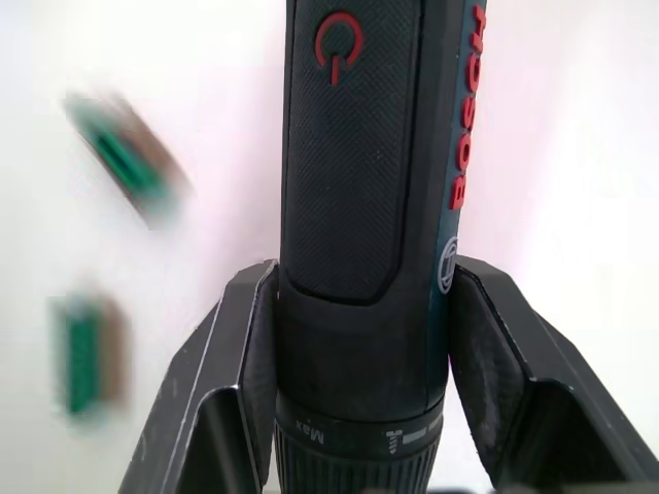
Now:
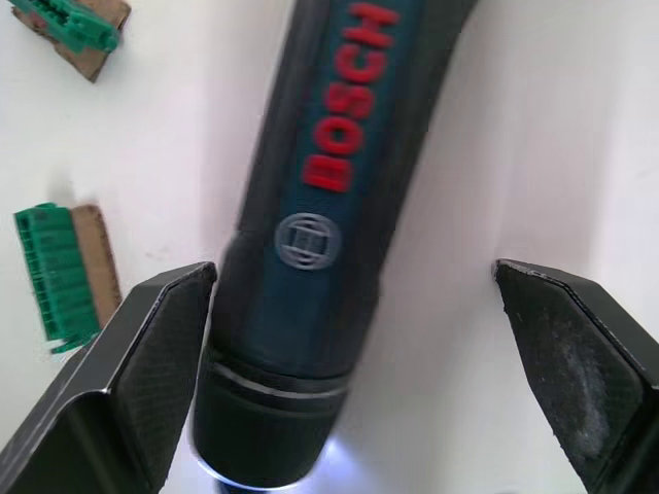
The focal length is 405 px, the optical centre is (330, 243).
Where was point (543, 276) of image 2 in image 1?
on the gripper
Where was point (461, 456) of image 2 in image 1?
out of view
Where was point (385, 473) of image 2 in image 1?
out of view
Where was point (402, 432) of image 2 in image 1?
out of view
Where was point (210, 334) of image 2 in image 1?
on the gripper
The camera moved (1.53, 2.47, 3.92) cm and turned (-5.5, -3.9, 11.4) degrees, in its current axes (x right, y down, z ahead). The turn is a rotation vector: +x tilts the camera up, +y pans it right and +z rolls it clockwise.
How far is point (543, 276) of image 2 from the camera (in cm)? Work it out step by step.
Same point in image 1: it moves with the camera, so can't triangulate
Depth ≈ 8.0 cm
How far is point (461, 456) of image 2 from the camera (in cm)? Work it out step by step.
Same point in image 1: out of view, so can't triangulate
Depth ≈ 10.4 cm
